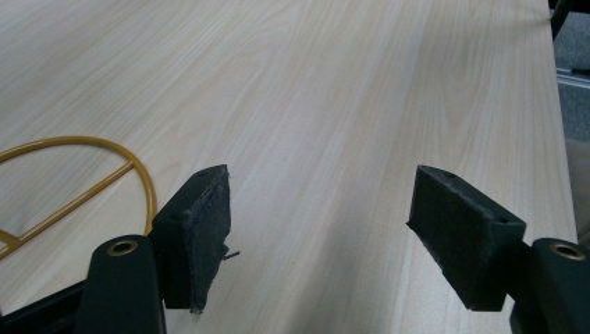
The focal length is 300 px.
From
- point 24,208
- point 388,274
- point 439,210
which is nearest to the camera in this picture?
point 439,210

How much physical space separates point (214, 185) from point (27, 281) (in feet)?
0.515

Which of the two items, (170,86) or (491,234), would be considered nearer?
(491,234)

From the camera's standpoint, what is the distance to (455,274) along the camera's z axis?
8.1cm

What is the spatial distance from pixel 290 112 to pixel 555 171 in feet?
0.586

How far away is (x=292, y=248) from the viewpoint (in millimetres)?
170

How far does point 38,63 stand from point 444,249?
36.2 cm

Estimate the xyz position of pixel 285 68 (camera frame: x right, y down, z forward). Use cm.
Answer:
(-0.8, -8.4, 25.7)

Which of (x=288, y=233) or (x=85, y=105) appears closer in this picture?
(x=288, y=233)

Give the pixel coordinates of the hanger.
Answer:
[88,194]

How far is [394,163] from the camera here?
19.8 cm

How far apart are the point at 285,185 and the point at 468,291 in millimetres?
128

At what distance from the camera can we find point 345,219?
17.8cm

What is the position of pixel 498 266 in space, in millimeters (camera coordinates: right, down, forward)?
(48, 24, 71)

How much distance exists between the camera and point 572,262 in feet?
0.200

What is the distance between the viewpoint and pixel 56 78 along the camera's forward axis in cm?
26.4

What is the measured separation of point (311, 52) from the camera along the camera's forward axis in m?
0.268

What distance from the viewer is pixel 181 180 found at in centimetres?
19.8
